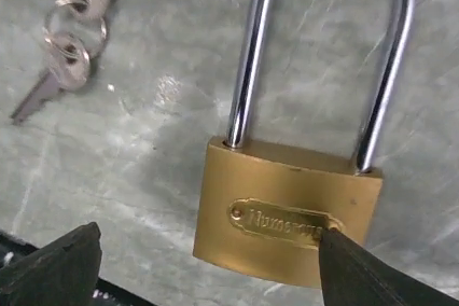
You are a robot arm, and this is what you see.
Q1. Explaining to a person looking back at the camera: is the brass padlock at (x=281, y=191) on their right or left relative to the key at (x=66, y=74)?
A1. left

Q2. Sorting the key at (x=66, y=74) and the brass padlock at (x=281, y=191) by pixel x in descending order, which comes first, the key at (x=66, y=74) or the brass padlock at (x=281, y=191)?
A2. the brass padlock

